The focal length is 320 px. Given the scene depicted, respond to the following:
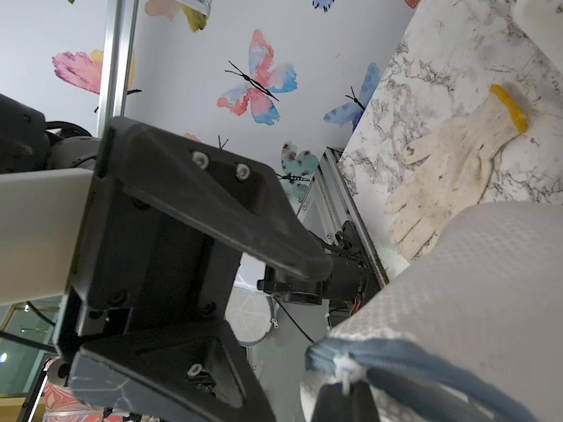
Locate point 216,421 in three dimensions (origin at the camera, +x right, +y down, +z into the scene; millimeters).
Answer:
(-23, 73, 122)

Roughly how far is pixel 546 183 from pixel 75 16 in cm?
64.2

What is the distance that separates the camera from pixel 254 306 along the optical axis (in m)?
0.767

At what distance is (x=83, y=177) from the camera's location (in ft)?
0.464

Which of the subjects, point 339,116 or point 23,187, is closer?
point 23,187

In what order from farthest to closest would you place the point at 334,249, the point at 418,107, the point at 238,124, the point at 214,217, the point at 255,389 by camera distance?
the point at 238,124 → the point at 334,249 → the point at 418,107 → the point at 255,389 → the point at 214,217

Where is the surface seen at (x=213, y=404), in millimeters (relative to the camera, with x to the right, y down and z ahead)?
(-25, 70, 128)

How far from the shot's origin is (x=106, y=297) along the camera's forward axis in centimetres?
12.9

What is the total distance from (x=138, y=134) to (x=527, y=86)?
0.343 m

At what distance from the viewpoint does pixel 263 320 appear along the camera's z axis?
2.531ft

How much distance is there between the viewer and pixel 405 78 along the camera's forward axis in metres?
0.474

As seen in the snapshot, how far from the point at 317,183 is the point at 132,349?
58.9cm

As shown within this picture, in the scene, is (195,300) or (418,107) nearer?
(195,300)

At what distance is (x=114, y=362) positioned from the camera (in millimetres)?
131

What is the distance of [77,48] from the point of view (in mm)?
555

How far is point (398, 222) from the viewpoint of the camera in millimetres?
422

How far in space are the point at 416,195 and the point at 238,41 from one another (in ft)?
1.271

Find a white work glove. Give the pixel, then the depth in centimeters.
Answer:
[451, 171], 34.0 centimeters
